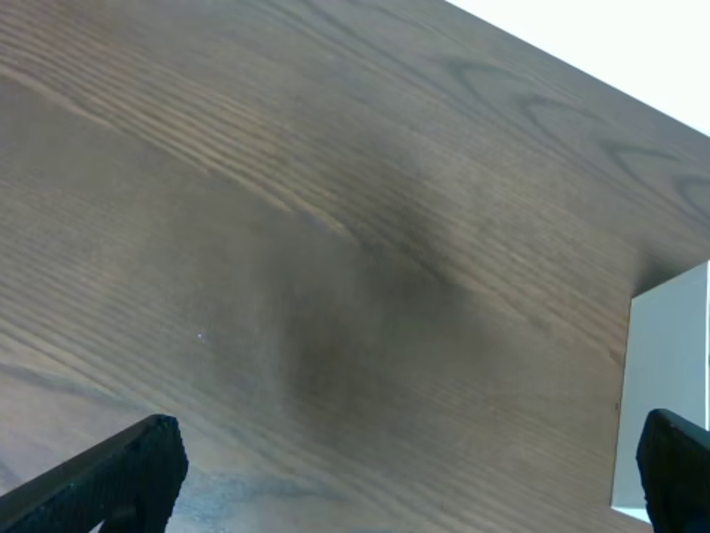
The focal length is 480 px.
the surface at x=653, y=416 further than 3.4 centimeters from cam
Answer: Yes
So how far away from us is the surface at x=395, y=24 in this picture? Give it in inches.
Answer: Approximately 20.8 inches
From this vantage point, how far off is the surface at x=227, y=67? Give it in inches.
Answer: Approximately 18.2 inches
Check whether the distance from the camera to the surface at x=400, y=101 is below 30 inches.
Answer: Yes
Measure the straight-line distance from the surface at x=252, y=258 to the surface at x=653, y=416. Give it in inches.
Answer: Approximately 13.2 inches
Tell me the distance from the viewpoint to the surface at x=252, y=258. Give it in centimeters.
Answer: Approximately 38.7 centimeters
